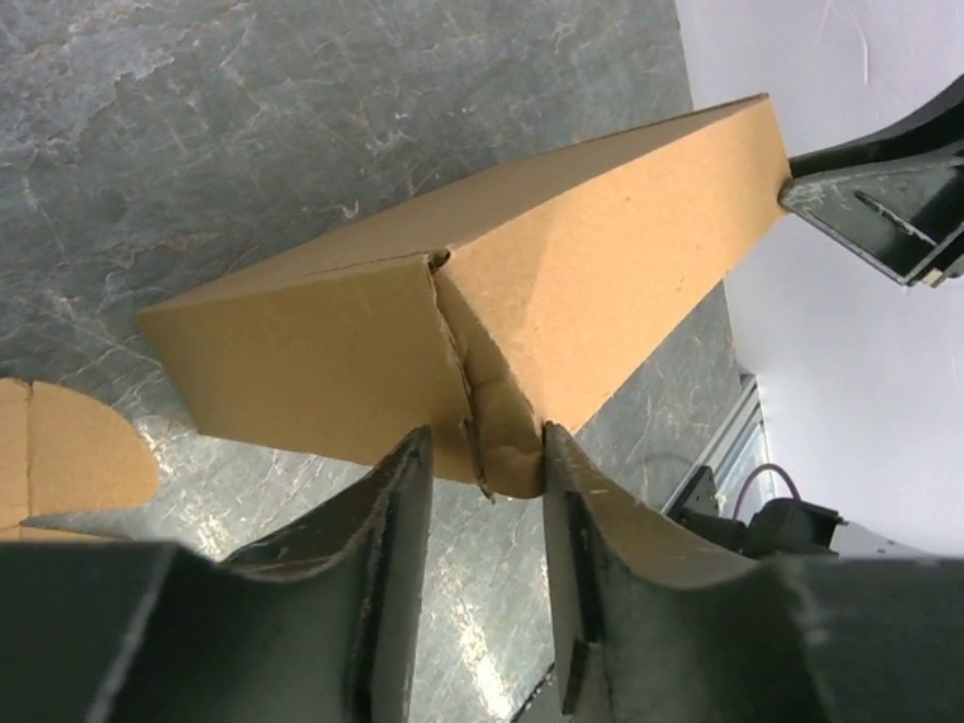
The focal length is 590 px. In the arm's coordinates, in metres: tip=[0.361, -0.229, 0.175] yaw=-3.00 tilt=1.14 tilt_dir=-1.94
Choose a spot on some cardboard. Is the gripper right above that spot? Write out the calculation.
Cardboard: at (490, 308)
Where the gripper would land: (482, 440)
Offset right in the picture: about -0.008 m
Offset up in the picture: about 0.032 m
Picture right, in the arm's axes = (cos(yaw), sin(yaw)) = (cos(-3.00), sin(-3.00)) = (-0.990, -0.141)
Picture up, in the arm's axes = (-sin(yaw), cos(yaw)) = (0.141, -0.990)
Move = offset right * picture right + offset up * picture up = -0.008 * (-0.990, -0.141) + 0.032 * (0.141, -0.990) = (0.012, -0.031) m
Target = tip + move = (0.361, -0.229) + (0.012, -0.031) = (0.373, -0.260) m
Length of the move = sqrt(0.012^2 + (-0.031)^2) = 0.033 m
Lined up (within 0.02 m)? 0.033 >= 0.02, so no
